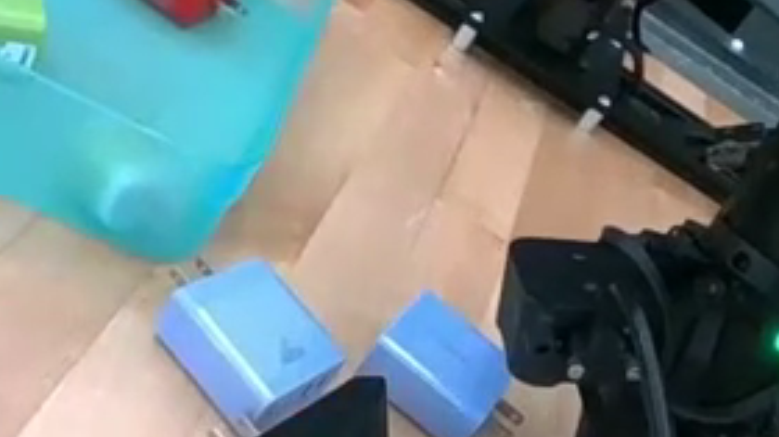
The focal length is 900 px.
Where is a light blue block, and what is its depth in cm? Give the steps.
Location: (243, 335)
Edge pixels: (199, 383), (297, 301)
Size in the image = sqrt((297 - 199)**2 + (383 - 301)**2) = 128 px
True size ~ 4.7 cm
Depth = focal length * true size / size in the image = 900 * 4.7 / 128 = 33.0 cm
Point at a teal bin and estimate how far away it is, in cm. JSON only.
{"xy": [118, 137], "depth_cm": 32.0}
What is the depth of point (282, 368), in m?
0.330
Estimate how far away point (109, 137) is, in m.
0.320
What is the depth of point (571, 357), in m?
0.292
